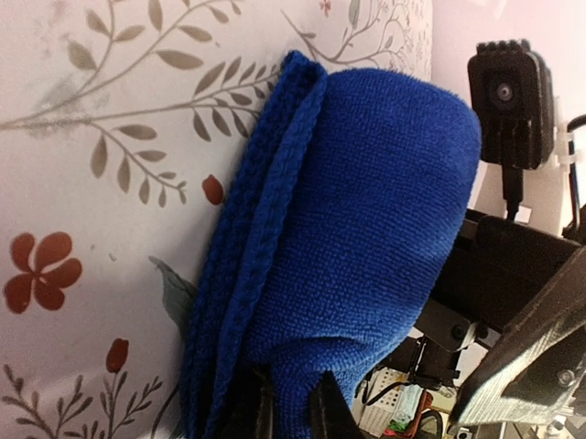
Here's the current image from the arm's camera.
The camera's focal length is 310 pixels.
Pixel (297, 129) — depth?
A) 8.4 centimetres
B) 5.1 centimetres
A
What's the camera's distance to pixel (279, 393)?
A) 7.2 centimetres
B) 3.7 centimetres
A
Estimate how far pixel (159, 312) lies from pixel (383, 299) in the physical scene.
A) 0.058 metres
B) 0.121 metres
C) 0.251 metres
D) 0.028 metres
A
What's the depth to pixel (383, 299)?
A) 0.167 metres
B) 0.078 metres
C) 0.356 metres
B
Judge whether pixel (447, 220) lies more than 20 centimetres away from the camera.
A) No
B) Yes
A
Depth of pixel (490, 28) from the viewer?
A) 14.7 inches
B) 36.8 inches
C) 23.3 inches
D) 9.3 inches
A
